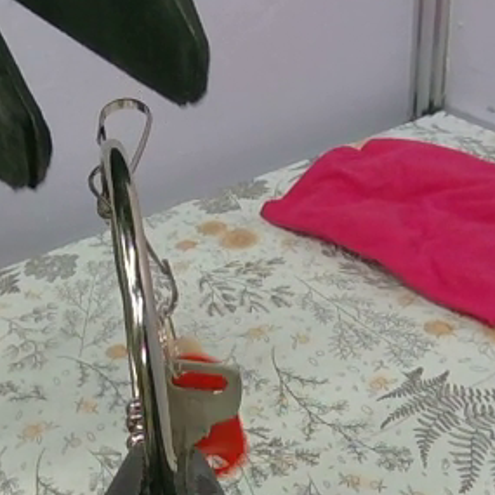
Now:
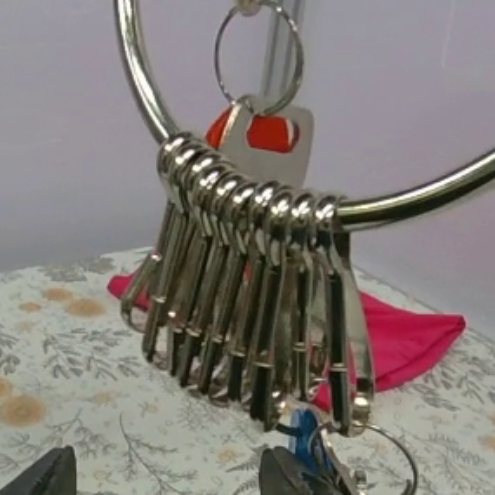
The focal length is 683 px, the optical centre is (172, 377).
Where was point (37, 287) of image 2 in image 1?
[192, 222]
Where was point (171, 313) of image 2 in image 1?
moved
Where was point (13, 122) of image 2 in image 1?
hidden
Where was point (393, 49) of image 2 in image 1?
out of view
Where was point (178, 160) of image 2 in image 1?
moved
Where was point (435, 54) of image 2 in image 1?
out of view
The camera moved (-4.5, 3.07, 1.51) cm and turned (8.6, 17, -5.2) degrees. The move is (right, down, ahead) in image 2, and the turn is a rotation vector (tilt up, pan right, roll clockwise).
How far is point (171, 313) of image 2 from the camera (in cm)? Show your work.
Match in image 1: it moved, so can't triangulate
Depth by eye ≈ 11.1 cm
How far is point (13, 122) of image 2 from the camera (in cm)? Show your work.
Match in image 1: hidden, so can't triangulate
Depth by eye ≈ 73.0 cm
